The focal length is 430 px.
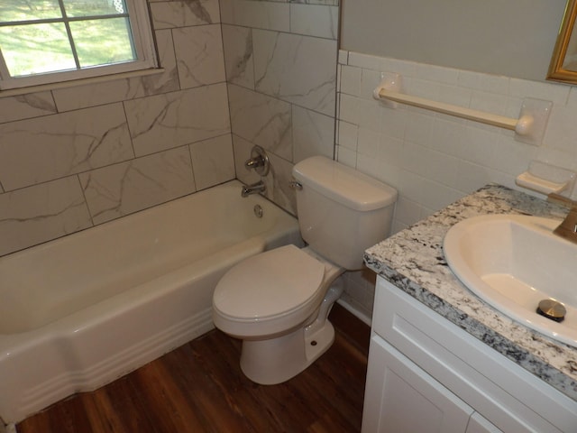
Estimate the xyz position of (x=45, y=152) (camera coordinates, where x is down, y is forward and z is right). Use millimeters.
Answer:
(-282, 1898, -1078)

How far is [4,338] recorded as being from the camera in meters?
1.56

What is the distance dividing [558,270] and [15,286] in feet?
6.91

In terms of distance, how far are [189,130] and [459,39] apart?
1.48m

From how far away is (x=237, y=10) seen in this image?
78.5 inches

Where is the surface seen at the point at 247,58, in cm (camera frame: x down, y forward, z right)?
(-76, 205, -20)

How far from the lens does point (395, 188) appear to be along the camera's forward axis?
1.57m

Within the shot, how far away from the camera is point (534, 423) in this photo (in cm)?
81

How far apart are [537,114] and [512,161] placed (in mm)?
148

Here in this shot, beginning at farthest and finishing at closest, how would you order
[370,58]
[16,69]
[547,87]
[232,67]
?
[232,67], [16,69], [370,58], [547,87]

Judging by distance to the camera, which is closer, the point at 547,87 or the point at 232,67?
the point at 547,87

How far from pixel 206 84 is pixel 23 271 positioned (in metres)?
1.26

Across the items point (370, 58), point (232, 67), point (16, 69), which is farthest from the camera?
point (232, 67)

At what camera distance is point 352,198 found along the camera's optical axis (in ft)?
4.91

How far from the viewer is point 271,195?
7.59 ft

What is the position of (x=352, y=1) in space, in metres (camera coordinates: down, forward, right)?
(-0.73, 1.44, 0.22)

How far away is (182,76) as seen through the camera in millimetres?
2145

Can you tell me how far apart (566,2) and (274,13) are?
1.12 m

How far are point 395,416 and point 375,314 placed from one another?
317 mm

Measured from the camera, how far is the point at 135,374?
1807 mm

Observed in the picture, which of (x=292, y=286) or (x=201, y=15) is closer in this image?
(x=292, y=286)

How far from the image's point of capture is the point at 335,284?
1930 mm
